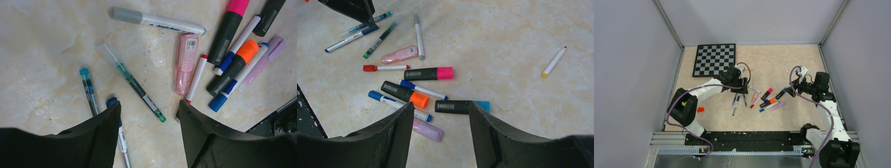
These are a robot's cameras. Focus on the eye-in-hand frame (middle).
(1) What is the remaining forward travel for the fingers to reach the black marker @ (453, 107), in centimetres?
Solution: 7.5 centimetres.
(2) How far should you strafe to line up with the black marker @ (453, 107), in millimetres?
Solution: 18 millimetres to the right.
